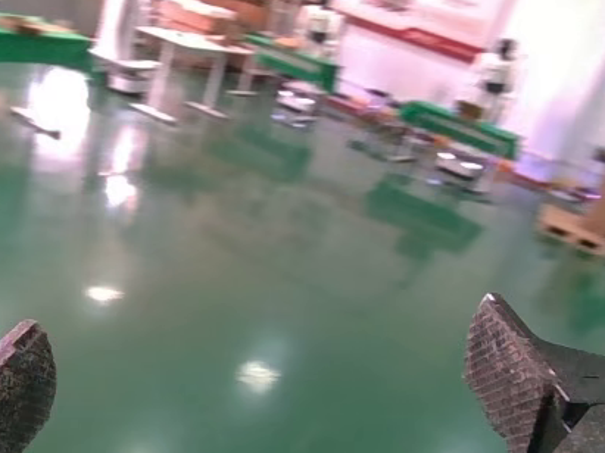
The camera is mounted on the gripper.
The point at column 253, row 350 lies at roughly 2.2 metres from the camera.
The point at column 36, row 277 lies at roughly 2.1 metres from the camera.
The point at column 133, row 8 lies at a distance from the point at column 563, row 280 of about 3.0 metres.
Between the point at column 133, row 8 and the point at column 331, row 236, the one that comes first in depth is the point at column 331, row 236.
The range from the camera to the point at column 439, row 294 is 3.1 metres.
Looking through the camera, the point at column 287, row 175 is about 4.0 metres away.
